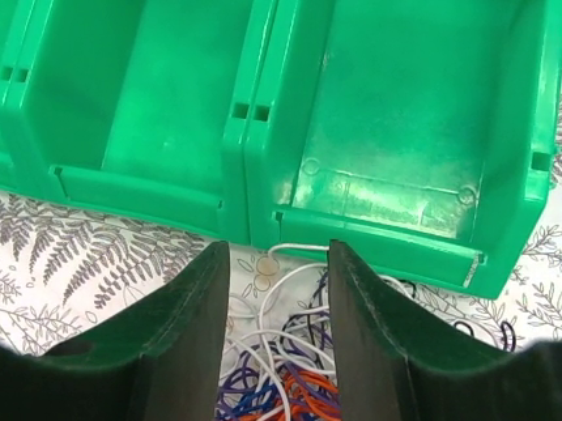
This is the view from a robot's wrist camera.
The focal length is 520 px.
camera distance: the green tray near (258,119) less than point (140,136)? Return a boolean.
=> true
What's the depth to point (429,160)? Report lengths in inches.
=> 11.0 in
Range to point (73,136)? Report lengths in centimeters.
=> 28.1 cm
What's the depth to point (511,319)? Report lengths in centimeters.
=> 26.3 cm
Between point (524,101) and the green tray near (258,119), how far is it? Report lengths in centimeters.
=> 11.1 cm
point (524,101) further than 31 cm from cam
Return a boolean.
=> false
